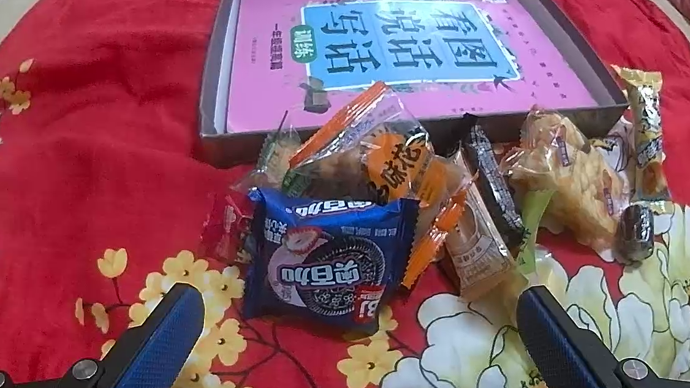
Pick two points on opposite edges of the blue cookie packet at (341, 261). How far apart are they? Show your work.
Real size ≈ 7.3 cm
Edge pixels: (248, 253), (405, 267)
Apparent size = √((405 − 248)² + (267 − 253)²) = 158 px
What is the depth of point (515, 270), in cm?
17.4
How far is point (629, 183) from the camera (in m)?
0.235
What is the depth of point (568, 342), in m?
0.078
